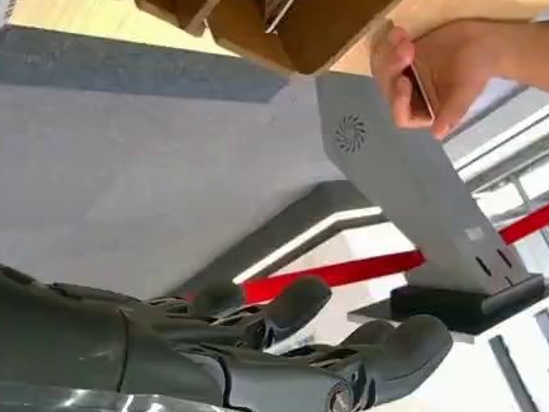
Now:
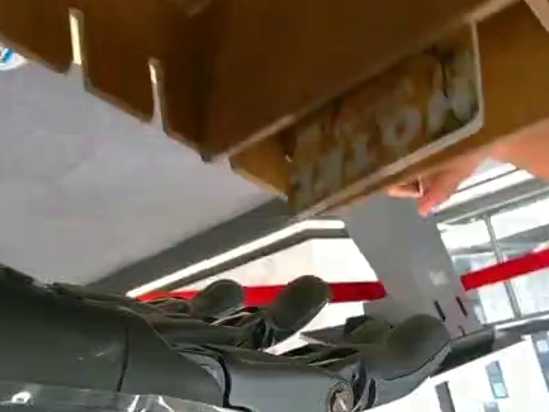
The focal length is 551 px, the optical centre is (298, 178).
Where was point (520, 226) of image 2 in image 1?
out of view
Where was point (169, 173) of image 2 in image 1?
[192, 189]
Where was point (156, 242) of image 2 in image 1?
[193, 262]
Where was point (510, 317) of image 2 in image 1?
out of view
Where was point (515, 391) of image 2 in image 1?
out of view
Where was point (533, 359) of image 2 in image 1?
out of view
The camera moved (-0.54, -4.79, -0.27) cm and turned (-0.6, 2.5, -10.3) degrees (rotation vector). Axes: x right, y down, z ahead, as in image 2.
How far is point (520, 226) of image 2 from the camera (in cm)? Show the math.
Match in image 1: out of view, so can't triangulate
Estimated depth: about 397.8 cm
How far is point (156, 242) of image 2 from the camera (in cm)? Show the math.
Match in image 1: (193, 262)
Lens distortion: small
Corrected for the turn = (193, 262) rotated by (0.6, -2.5, 10.3) degrees = (155, 234)
Disparity in y = 234 - 242 = -8 px, too small to triangulate
Estimated depth: about 368.9 cm
